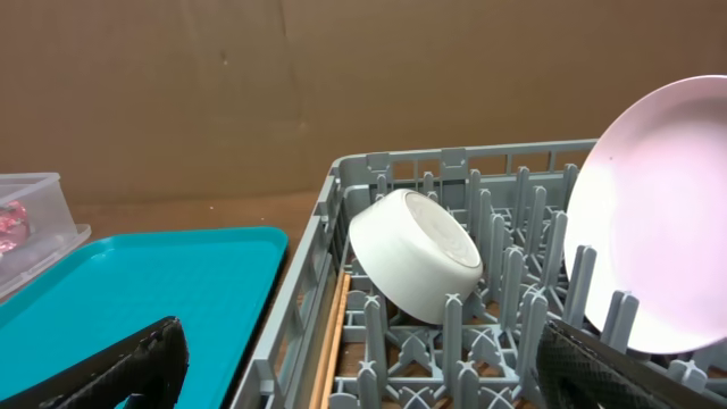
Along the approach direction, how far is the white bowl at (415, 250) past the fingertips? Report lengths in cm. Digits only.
15.0
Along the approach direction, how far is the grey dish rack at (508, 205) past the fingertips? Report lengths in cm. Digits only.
35.2
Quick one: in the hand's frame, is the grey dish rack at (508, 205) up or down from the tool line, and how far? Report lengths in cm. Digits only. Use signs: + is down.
+12.5
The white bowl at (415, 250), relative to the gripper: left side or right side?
right
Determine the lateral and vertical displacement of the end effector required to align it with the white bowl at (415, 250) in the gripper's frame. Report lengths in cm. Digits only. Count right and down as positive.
[+3.8, +6.7]
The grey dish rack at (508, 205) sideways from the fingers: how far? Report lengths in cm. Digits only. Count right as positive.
+18.5
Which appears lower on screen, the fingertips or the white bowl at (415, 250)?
the fingertips
